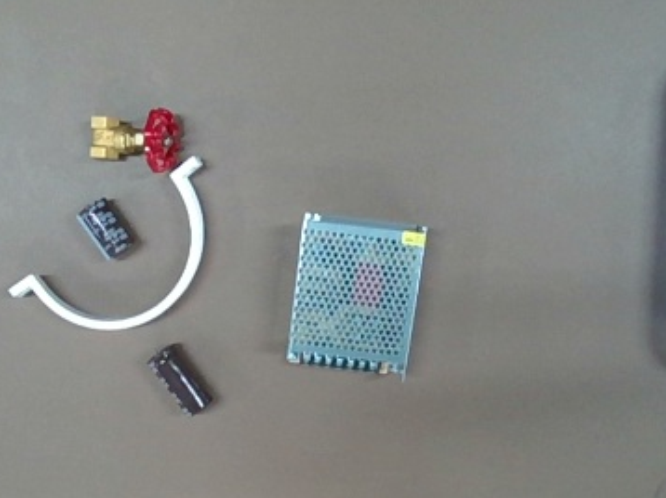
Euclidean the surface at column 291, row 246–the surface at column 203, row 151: 0.110 m
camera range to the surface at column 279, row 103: 0.623 m
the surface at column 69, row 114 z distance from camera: 0.613 m
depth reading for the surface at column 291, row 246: 0.629 m
